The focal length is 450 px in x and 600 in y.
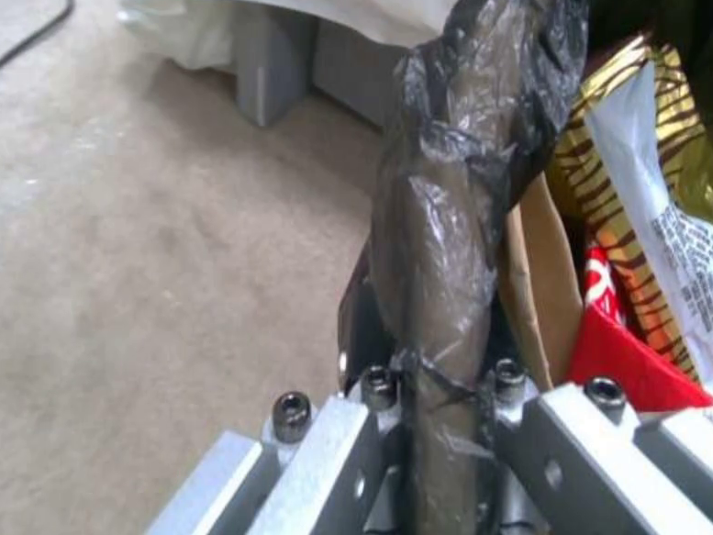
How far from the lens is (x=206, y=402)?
44.2 cm

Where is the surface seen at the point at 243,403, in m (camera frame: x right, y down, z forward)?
(-0.110, 0.099, 0.449)

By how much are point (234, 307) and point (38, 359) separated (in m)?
0.180

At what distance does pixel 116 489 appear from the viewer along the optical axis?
1.283ft

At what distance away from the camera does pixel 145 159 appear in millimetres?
583

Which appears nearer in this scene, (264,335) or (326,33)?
(264,335)

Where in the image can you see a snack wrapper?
[692,240]

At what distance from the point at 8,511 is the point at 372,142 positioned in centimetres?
54.2

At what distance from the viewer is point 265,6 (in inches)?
22.78

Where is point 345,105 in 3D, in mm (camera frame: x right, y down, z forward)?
(-18, -204, 749)

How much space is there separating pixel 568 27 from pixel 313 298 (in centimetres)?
42.7

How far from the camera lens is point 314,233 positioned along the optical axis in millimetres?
579

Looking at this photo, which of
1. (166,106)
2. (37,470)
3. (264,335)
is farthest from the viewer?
(166,106)

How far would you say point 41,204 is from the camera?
1.691 ft

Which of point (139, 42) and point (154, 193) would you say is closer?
point (154, 193)

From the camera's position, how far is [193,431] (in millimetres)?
426

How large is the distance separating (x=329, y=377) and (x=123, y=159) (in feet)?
1.109

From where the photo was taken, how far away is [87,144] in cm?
57.3
